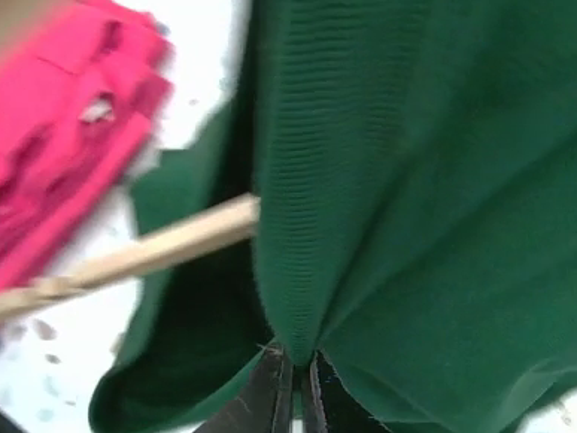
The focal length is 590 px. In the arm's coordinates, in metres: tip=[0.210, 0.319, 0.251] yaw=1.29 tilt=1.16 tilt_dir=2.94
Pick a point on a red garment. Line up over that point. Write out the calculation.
Red garment: at (33, 162)
Where the gripper would land: (297, 360)
Error right in the picture ≈ -0.235 m
Error up in the picture ≈ 0.180 m
Picture right, in the arm's axes = (cos(yaw), sin(yaw)) = (cos(1.29), sin(1.29)) = (0.277, 0.961)
Picture up, in the arm's axes = (-sin(yaw), cos(yaw)) = (-0.961, 0.277)
Move = error right × picture right + error up × picture up = -0.235 × (0.277, 0.961) + 0.180 × (-0.961, 0.277) = (-0.238, -0.176) m
New position = tip + move = (0.210, 0.319) + (-0.238, -0.176) = (-0.028, 0.143) m
Length of the move = √((-0.238)² + (-0.176)²) = 0.296 m
Lined up before the move (within 0.02 m)? 0.296 ≥ 0.02, so no
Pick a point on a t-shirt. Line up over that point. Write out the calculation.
T-shirt: at (510, 120)
Where the gripper would land: (297, 360)
Error right in the picture ≈ 0.054 m
Error up in the picture ≈ 0.051 m
Picture right, in the arm's axes = (cos(yaw), sin(yaw)) = (cos(1.29), sin(1.29)) = (0.277, 0.961)
Picture up, in the arm's axes = (-sin(yaw), cos(yaw)) = (-0.961, 0.277)
Move = error right × picture right + error up × picture up = 0.054 × (0.277, 0.961) + 0.051 × (-0.961, 0.277) = (-0.034, 0.066) m
New position = tip + move = (0.210, 0.319) + (-0.034, 0.066) = (0.176, 0.385) m
Length of the move = √((-0.034)² + 0.066²) = 0.074 m
Lined up before the move (within 0.02 m)? 0.074 ≥ 0.02, so no
